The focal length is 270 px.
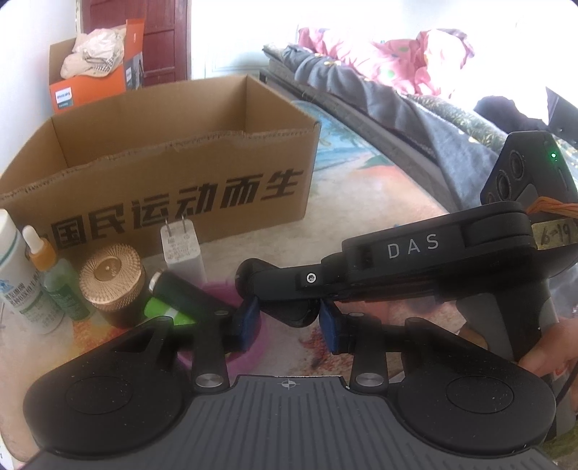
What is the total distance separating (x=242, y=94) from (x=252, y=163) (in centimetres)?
20.8

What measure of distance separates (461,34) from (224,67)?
1624mm

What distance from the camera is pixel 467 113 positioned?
424 mm

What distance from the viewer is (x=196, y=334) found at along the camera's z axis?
86mm

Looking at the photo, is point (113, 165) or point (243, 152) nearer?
point (113, 165)

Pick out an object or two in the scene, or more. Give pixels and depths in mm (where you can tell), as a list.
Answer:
- orange carton (90, 83): 803 mm
- lime-green tube (163, 311)
- black cylinder (181, 293): 160 mm
- bed (379, 98): 531 mm

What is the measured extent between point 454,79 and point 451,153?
0.417 metres

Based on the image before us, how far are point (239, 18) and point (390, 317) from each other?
203.2cm

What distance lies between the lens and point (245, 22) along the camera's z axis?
144.3 cm

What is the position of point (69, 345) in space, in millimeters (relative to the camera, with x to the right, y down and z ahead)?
(-182, 88, 155)

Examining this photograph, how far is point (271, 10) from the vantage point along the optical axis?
4.653 feet

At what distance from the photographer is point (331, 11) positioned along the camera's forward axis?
152.0cm

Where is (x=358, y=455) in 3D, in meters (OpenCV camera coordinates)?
(0.013, 0.041, 0.038)

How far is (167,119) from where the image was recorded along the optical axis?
0.327 m

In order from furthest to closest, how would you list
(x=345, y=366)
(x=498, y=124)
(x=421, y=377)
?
1. (x=498, y=124)
2. (x=345, y=366)
3. (x=421, y=377)

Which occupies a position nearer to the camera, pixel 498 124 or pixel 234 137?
pixel 234 137

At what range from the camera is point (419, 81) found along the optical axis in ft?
1.999

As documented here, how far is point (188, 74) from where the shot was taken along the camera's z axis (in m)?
1.590
